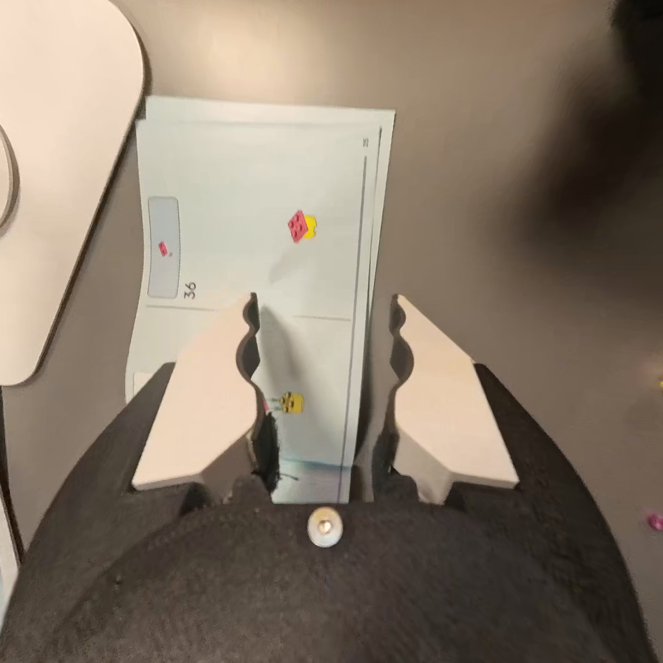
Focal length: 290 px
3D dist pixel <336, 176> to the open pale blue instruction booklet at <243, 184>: 1.9 inches
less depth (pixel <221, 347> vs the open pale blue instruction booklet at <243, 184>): pixel <221, 347>
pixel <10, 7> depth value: 5.4 inches
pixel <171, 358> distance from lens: 6.9 inches
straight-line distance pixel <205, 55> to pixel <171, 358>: 6.2 inches
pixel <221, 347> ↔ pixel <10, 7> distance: 8.1 inches
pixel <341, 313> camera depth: 6.3 inches
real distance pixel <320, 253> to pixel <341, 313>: 1.3 inches
